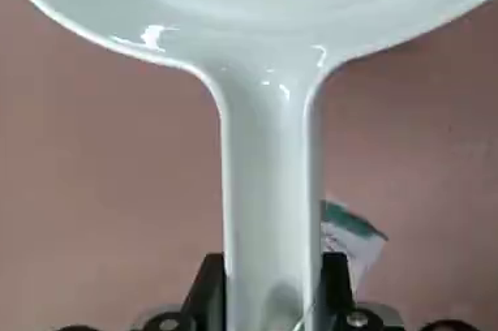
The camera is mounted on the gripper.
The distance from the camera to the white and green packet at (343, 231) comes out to 32.2 cm.
